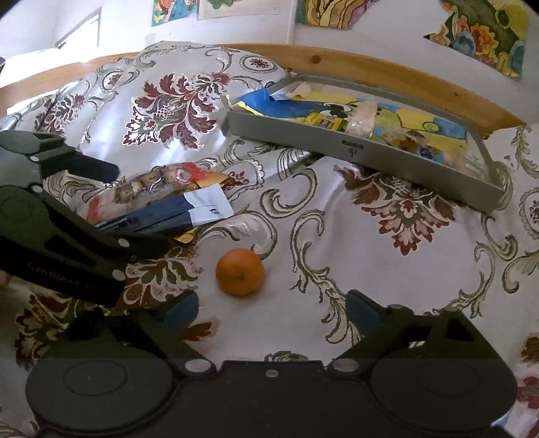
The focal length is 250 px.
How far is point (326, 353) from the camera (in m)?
0.15
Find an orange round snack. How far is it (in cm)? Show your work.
Position in the image: (240, 270)
Opposite edges: (217, 282), (261, 262)
Size in pixels = sqrt((261 - 217)**2 + (282 - 262)**2) = 48 px
Actual size ~ 3.7 cm
Depth = focal length * actual size / size in pixels = 250 * 3.7 / 48 = 19.3 cm
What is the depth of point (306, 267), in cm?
20.7
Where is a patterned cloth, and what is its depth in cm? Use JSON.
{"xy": [330, 227], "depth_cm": 22.1}
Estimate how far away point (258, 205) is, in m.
0.23
